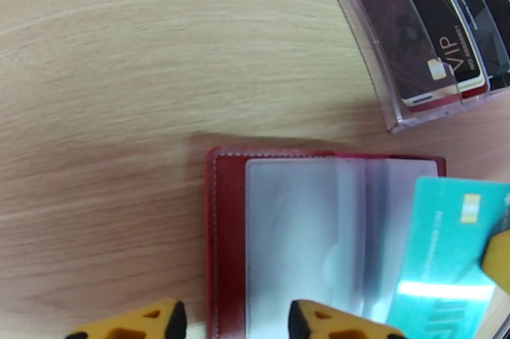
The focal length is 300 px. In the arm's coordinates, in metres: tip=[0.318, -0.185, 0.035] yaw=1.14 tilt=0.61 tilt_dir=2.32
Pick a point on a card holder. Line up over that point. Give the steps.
Card holder: pixel (228, 243)
Where the gripper would land: (224, 291)
Gap right in the picture ~ 0.002 m
Gap up in the picture ~ 0.021 m
Picture right, in the arm's axes = (cos(yaw), sin(yaw)) = (cos(1.14), sin(1.14)) = (0.418, 0.909)
Picture up, in the arm's axes = (-sin(yaw), cos(yaw)) = (-0.909, 0.418)
Move = gap right * picture right + gap up * picture up = 0.002 * (0.418, 0.909) + 0.021 * (-0.909, 0.418) = (-0.018, 0.011) m
Target = tip + move = (0.318, -0.185) + (-0.018, 0.011) = (0.300, -0.174) m
Distance to move = sqrt((-0.018)**2 + 0.011**2) = 0.021 m
Already lined up (within 0.02 m)? 0.021 >= 0.02, so no
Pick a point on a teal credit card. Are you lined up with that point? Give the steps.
Teal credit card: pixel (441, 257)
Where the gripper would land: (224, 291)
Gap right in the picture ~ 0.076 m
Gap up in the picture ~ 0.013 m
Picture right, in the arm's axes = (cos(yaw), sin(yaw)) = (cos(1.14), sin(1.14)) = (0.418, 0.909)
Picture up, in the arm's axes = (-sin(yaw), cos(yaw)) = (-0.909, 0.418)
Move = gap right * picture right + gap up * picture up = 0.076 * (0.418, 0.909) + 0.013 * (-0.909, 0.418) = (0.020, 0.075) m
Target = tip + move = (0.318, -0.185) + (0.020, 0.075) = (0.338, -0.110) m
Distance to move = sqrt(0.020**2 + 0.075**2) = 0.078 m
Lined up (within 0.02 m)? 0.078 >= 0.02, so no
